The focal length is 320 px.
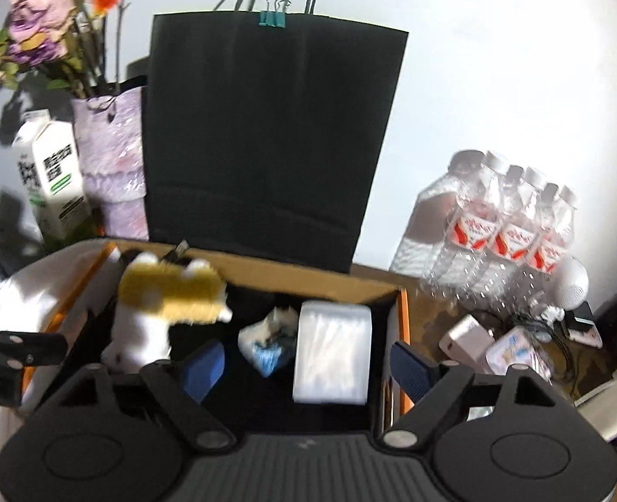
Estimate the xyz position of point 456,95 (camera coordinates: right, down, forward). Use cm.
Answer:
(16.7, -17.8, 30.4)

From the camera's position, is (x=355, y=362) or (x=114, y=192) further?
(x=114, y=192)

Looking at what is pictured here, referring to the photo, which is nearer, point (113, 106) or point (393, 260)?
point (113, 106)

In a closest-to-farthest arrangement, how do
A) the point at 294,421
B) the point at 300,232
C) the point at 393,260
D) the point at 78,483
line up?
the point at 78,483 → the point at 294,421 → the point at 300,232 → the point at 393,260

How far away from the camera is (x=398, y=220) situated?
0.431 meters

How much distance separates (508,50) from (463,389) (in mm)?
365

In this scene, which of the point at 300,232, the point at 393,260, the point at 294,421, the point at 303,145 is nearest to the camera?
the point at 294,421

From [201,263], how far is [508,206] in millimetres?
366

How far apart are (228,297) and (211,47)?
0.248 m

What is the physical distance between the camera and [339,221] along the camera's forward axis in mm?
314

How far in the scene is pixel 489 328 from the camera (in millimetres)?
389

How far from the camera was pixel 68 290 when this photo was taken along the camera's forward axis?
0.835ft

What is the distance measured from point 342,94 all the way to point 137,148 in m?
0.251

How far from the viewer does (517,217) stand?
0.346 meters

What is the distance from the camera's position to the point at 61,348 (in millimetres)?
134

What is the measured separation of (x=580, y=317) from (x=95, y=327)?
698mm

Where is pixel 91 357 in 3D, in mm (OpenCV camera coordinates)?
(-216, 102, 251)

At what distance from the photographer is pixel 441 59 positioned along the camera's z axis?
28.3 cm

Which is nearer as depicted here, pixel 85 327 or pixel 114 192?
pixel 85 327

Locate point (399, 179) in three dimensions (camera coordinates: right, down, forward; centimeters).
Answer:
(11.7, -9.3, 39.2)

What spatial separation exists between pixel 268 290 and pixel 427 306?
0.783 ft

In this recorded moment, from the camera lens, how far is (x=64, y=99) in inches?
12.09

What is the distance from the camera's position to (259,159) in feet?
0.992
